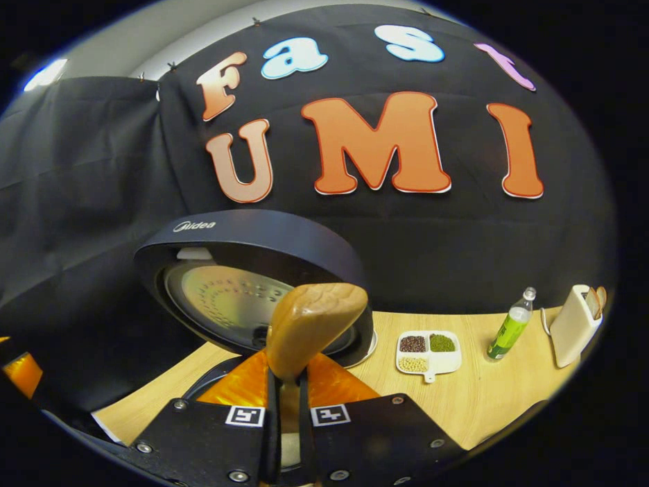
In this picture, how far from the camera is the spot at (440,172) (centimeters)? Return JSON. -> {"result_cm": 47.9}
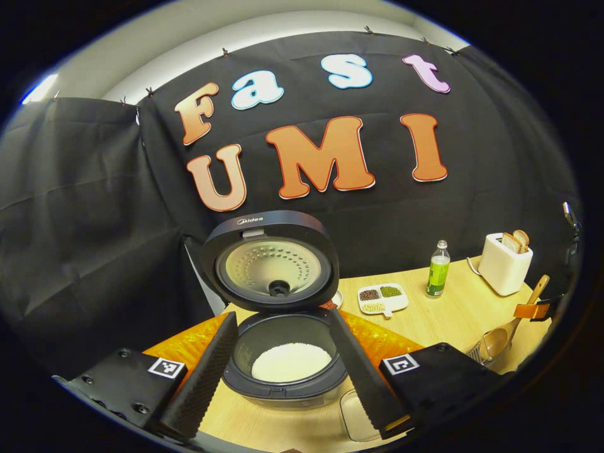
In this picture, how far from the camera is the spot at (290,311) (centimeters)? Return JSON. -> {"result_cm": 40.2}
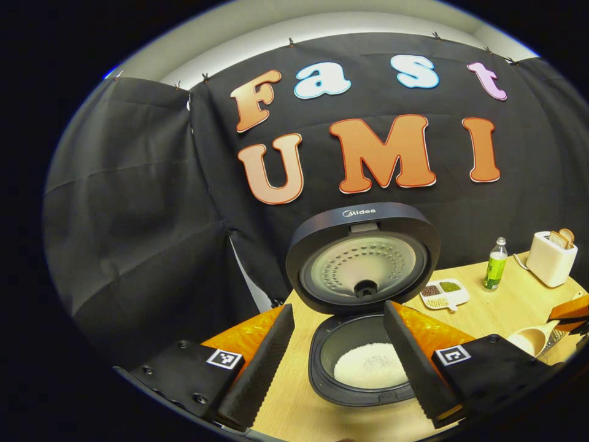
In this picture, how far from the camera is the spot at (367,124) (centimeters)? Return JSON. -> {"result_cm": 58.7}
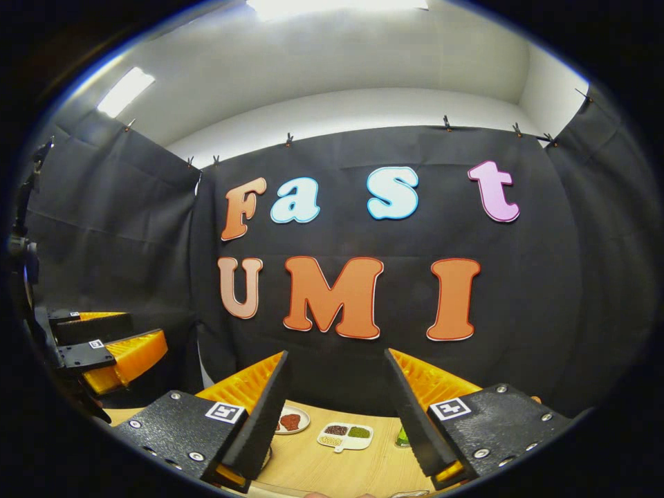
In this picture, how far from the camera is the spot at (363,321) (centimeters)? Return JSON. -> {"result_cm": 69.4}
